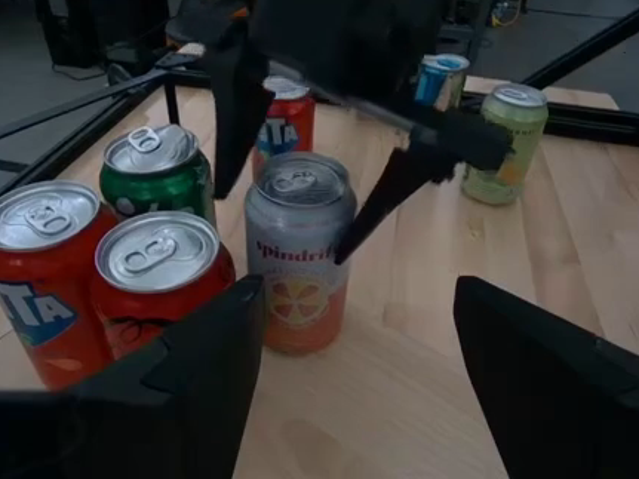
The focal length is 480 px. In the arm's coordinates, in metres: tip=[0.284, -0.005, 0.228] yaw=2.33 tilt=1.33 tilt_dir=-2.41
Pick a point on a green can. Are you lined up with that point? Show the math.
Green can: at (159, 168)
Where the gripper would land, going straight down: below the image
Gap right in the image ≈ -0.098 m
Gap up in the image ≈ 0.165 m
Image right, in the arm's axes = (cos(yaw), sin(yaw)) = (cos(2.33), sin(2.33)) = (-0.688, 0.725)
Image up, in the arm's axes = (-sin(yaw), cos(yaw)) = (-0.725, -0.688)
Move = gap right * image right + gap up * image up = -0.098 * (-0.688, 0.725) + 0.165 * (-0.725, -0.688) = (-0.052, -0.185) m
Goal = tip + move = (0.284, -0.005) + (-0.052, -0.185) = (0.232, -0.190) m
Distance to move = sqrt((-0.052)^2 + (-0.185)^2) = 0.192 m
Lined up (within 0.02 m)? 0.192 >= 0.02, so no
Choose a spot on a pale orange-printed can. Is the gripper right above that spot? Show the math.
Pale orange-printed can: at (304, 248)
Where the gripper would land, going straight down: below the image
Gap right in the image ≈ -0.013 m
Gap up in the image ≈ 0.133 m
Image right, in the arm's axes = (cos(yaw), sin(yaw)) = (cos(2.33), sin(2.33)) = (-0.688, 0.725)
Image up, in the arm's axes = (-sin(yaw), cos(yaw)) = (-0.725, -0.688)
Move = gap right * image right + gap up * image up = -0.013 * (-0.688, 0.725) + 0.133 * (-0.725, -0.688) = (-0.087, -0.101) m
Goal = tip + move = (0.284, -0.005) + (-0.087, -0.101) = (0.197, -0.106) m
Distance to move = sqrt((-0.087)^2 + (-0.101)^2) = 0.133 m
Lined up (within 0.02 m)? 0.133 >= 0.02, so no
